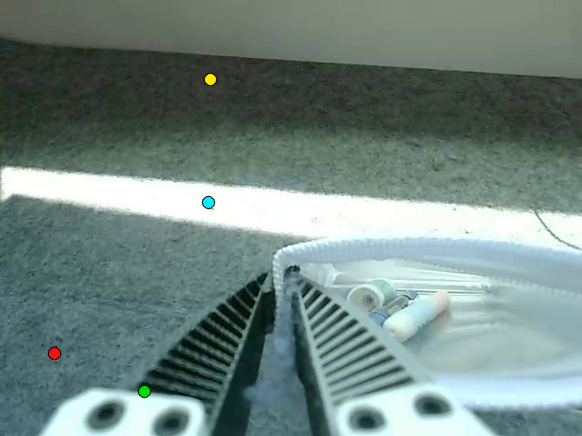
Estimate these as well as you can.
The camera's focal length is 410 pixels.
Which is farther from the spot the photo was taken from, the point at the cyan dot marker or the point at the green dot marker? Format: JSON {"value": "point at the cyan dot marker"}
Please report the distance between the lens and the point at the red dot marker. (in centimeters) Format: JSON {"value_cm": 24}
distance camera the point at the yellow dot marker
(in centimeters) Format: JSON {"value_cm": 33}
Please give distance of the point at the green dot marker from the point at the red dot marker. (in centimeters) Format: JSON {"value_cm": 20}
